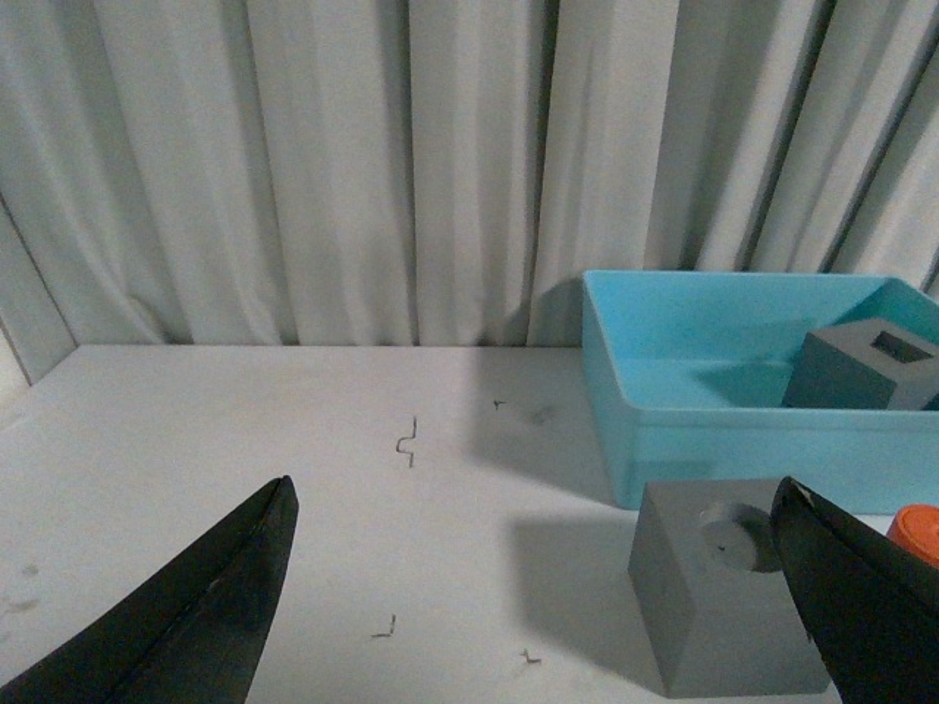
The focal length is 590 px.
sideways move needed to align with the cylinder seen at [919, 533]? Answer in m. Right by 0.241 meters
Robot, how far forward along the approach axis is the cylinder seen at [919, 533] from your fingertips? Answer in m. 0.153 meters
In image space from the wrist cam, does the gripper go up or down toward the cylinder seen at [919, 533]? Down
